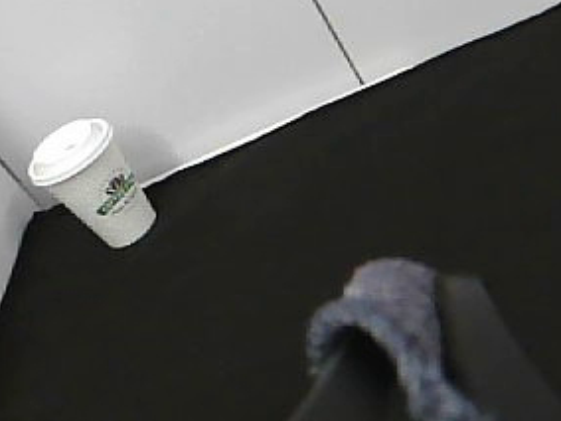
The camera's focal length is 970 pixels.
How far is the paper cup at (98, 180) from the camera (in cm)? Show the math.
Actual span ≈ 13.8 cm
Edges: (52, 134), (147, 229)
Apparent span = √((147 − 52)² + (229 − 134)²) = 134 px
Depth = focal length × actual span / apparent span = 970 × 13.8 / 134 = 99.9 cm
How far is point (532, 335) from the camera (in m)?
0.71
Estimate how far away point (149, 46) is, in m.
1.05
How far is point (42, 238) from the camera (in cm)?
108.8
